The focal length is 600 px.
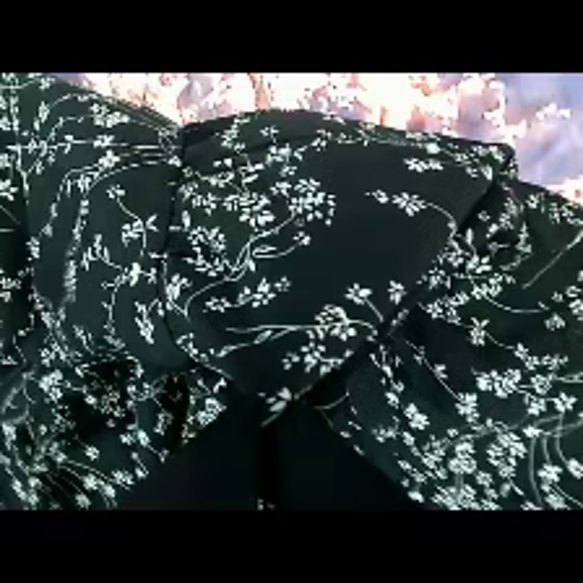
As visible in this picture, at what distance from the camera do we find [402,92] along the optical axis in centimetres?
26.5

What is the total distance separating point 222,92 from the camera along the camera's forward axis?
286 mm

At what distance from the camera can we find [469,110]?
0.26 m

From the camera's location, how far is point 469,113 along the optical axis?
0.851 feet

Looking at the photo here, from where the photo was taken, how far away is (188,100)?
29.2cm

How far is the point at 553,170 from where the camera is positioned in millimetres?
254
